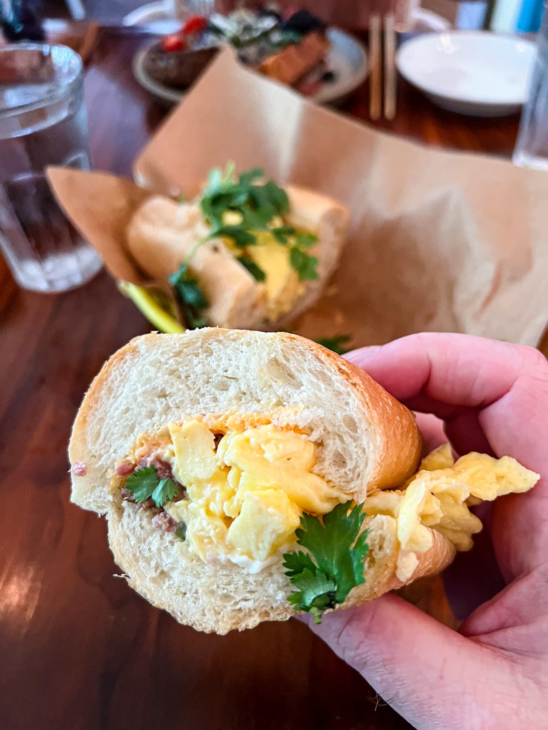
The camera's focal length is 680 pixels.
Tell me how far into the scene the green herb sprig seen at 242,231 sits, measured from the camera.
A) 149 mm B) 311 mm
B)
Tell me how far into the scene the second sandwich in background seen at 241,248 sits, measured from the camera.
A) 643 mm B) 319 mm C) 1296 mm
B)
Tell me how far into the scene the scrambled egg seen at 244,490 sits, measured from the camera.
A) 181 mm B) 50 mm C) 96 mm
A)
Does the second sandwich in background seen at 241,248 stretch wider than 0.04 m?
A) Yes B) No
A)
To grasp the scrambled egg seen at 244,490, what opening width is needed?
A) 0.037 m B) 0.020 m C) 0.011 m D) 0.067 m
A)
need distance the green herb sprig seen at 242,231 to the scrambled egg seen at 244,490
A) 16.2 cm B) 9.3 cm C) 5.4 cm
A)
